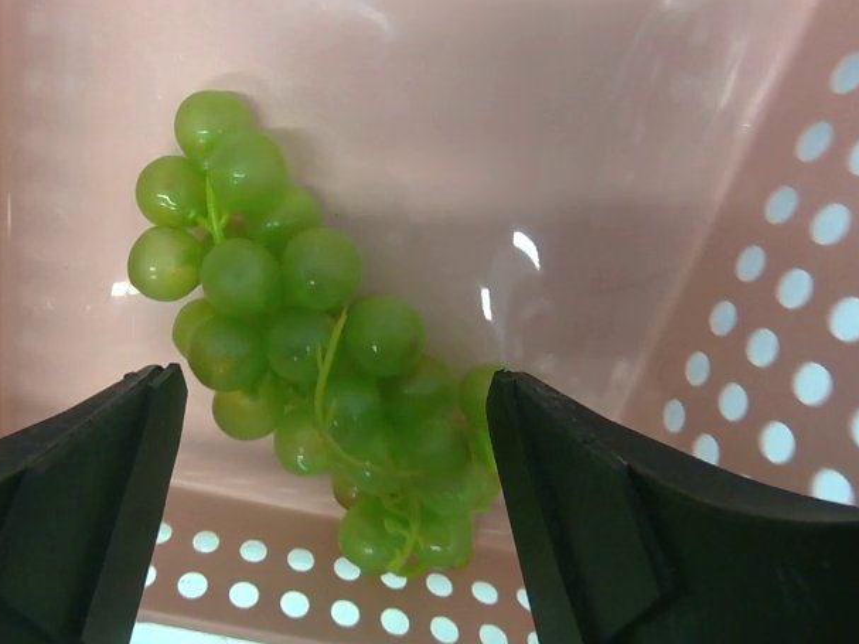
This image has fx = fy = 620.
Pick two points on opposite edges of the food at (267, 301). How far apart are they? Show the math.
True size ~ 12.3 cm
Edge pixels: (142, 170), (474, 517)
Apparent size = sqrt((474 - 142)**2 + (517 - 170)**2) = 480 px
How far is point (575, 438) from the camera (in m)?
0.10
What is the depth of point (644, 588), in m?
0.07
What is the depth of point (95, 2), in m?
0.15
